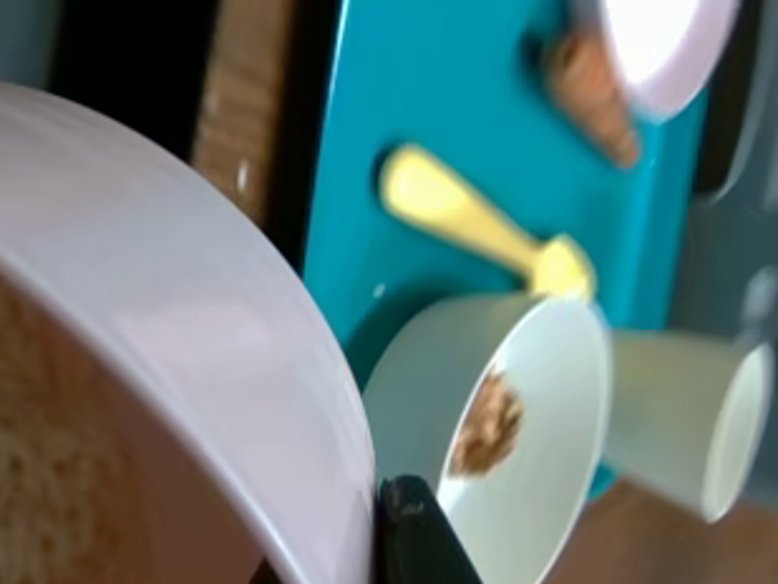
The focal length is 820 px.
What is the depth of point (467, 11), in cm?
28.1
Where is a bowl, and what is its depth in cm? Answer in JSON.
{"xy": [497, 524], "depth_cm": 31.7}
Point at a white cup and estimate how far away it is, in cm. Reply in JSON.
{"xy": [693, 393], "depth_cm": 33.8}
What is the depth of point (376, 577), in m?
0.08
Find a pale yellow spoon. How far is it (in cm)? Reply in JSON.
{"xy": [429, 195], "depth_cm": 26.6}
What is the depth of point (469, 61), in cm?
28.7
